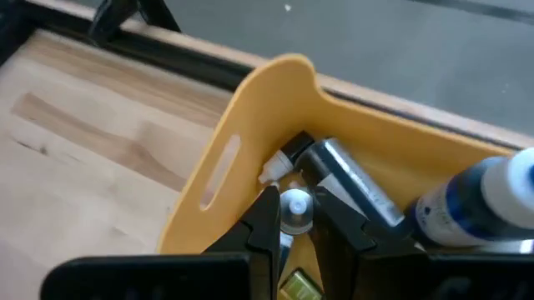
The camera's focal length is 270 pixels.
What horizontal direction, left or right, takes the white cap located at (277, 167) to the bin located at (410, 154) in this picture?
right

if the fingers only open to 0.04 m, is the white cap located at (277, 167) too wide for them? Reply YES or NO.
NO

